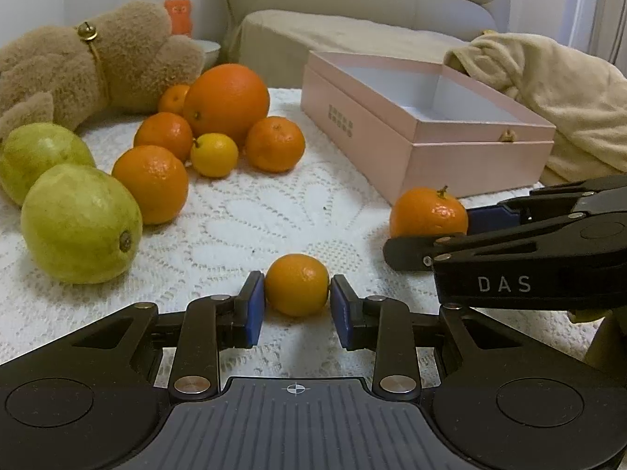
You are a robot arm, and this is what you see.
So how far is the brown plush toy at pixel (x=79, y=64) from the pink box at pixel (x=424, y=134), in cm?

approx. 27.2 centimeters

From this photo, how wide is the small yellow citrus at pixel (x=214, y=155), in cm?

approx. 3.5 centimeters

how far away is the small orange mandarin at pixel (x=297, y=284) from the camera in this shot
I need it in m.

approx. 0.140 meters

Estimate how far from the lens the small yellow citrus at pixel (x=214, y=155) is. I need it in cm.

approx. 23.4 centimeters

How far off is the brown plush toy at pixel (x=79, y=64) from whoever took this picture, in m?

approx. 0.232 meters

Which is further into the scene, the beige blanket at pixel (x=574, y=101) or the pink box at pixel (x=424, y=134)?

the beige blanket

